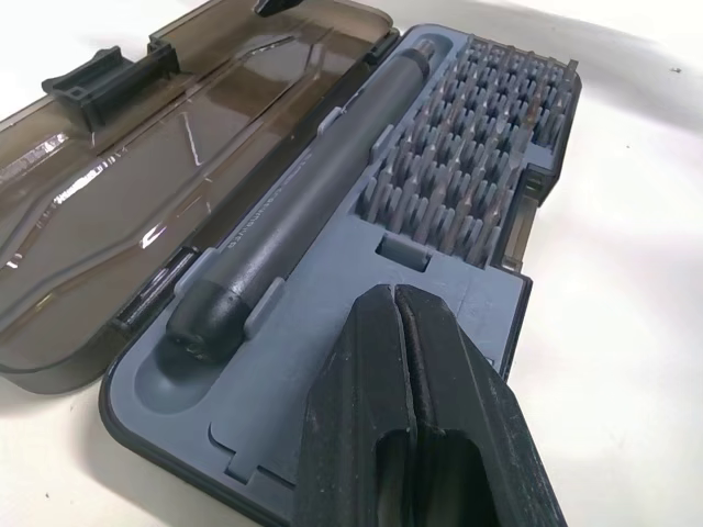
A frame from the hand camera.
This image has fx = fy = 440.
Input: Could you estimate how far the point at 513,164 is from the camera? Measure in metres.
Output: 0.137
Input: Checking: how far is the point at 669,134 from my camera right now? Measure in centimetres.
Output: 19.0
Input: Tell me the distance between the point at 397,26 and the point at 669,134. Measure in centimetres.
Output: 14.1
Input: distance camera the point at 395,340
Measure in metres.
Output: 0.071
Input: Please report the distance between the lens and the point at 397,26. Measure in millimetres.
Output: 226
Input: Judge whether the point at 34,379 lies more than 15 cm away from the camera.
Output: no
